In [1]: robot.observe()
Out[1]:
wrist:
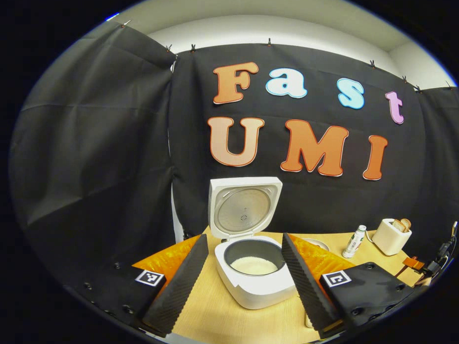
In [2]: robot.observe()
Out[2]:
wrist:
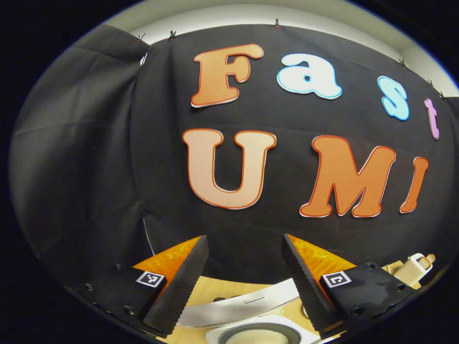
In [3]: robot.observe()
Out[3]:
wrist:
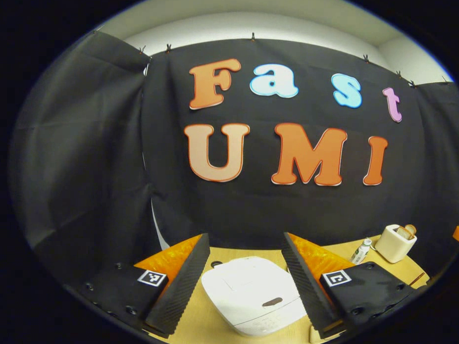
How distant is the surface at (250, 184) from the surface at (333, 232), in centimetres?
58.1 centimetres
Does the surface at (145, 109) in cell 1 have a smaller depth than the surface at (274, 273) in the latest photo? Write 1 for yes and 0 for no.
0
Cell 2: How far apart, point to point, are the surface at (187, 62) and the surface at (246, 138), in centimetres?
47.0 centimetres
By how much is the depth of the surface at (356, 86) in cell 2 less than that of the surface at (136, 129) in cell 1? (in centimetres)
34.9 centimetres
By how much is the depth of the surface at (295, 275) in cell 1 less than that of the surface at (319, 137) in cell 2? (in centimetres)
33.6 centimetres
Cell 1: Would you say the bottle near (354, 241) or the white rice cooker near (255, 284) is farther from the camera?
the bottle
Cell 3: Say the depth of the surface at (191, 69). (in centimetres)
67.6 centimetres
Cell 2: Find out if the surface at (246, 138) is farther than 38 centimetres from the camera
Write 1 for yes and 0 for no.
1
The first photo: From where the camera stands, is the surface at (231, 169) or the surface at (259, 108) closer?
the surface at (259, 108)
